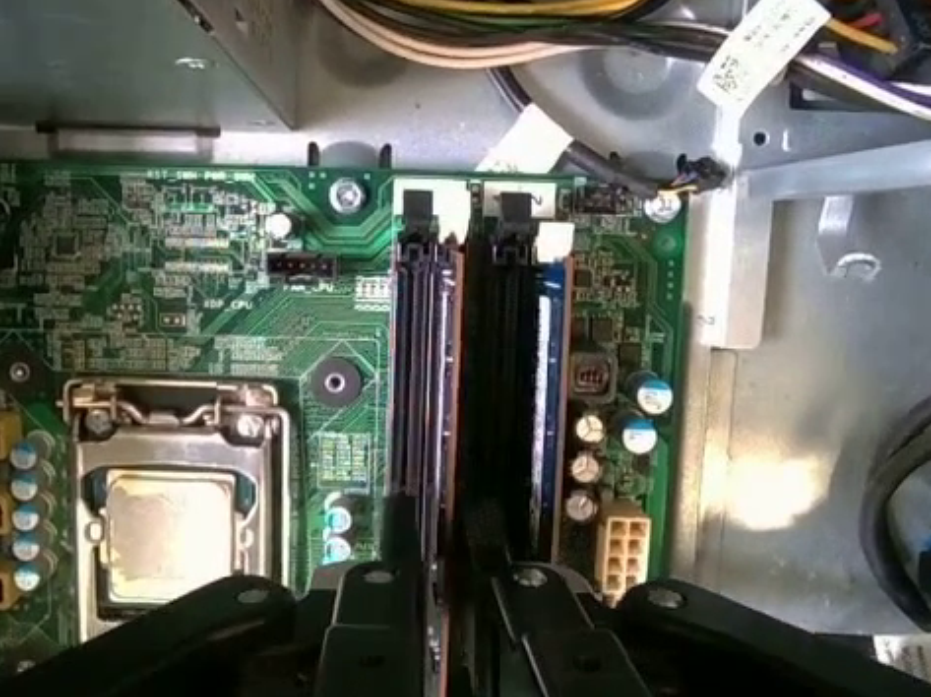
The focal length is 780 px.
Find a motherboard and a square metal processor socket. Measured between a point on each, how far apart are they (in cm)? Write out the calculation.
Motherboard: at (56, 392), depth ≈ 18.4 cm
Square metal processor socket: at (170, 516), depth ≈ 18.3 cm
Offset in the image plane ≈ 4.0 cm
Depth offset = 18.4 − 18.3 = 0.1 cm
Straight-line distance = √(offset in the image plane² + depth offset²) = √(4.0² + 0.1²) = 4.0 cm
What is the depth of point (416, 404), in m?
0.165
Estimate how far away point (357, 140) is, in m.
0.186
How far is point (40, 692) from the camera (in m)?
0.084
